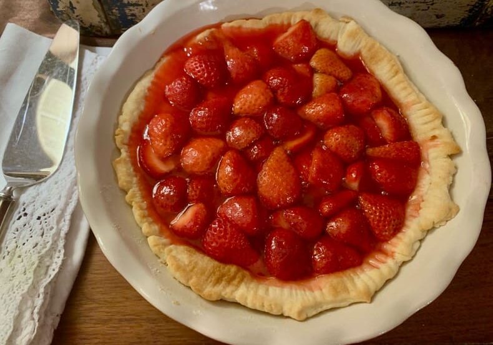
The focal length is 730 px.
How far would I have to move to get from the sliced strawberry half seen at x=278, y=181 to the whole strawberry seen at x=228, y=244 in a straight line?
0.054 m

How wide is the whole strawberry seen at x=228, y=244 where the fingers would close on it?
0.024 m

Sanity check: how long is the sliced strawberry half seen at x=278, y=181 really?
0.040 m

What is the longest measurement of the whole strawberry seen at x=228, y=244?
0.037 m

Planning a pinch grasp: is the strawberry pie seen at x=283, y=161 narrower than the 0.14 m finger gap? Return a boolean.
false

